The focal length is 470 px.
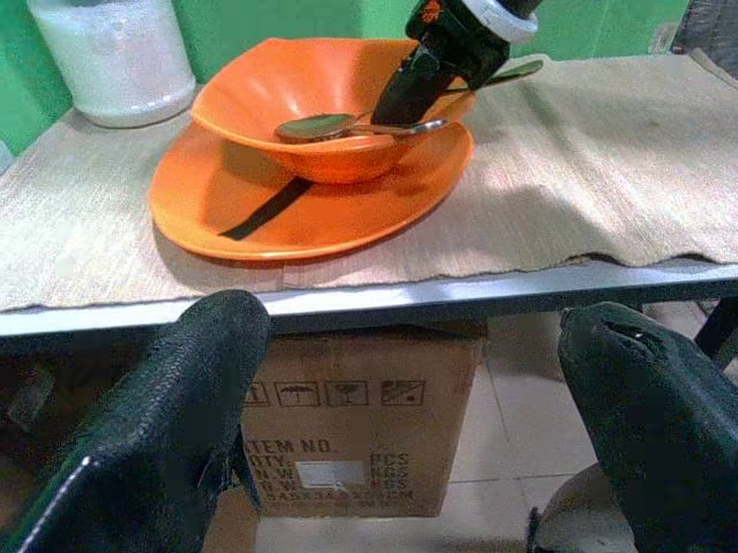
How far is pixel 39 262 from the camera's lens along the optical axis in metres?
0.283

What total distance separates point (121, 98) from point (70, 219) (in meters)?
0.141

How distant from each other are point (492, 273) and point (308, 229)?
0.112 meters

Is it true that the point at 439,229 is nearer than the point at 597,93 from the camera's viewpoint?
Yes

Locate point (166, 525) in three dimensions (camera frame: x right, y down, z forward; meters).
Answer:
(-0.027, 0.033, 0.061)

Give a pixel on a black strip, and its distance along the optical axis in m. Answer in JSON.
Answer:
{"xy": [272, 207], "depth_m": 0.301}

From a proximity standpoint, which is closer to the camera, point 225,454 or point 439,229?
point 225,454

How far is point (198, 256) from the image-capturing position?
279 millimetres

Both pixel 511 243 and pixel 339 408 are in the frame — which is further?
pixel 339 408

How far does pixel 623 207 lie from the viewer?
301 millimetres

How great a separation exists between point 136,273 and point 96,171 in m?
0.134

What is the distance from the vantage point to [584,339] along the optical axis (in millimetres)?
90

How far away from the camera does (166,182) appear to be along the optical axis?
313 mm

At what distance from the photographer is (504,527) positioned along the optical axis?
0.731 metres

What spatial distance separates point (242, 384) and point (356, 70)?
0.332 m

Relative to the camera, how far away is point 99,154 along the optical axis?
1.213ft

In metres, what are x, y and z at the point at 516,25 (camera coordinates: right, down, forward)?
(0.070, -0.124, 0.229)

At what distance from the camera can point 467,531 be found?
2.391ft
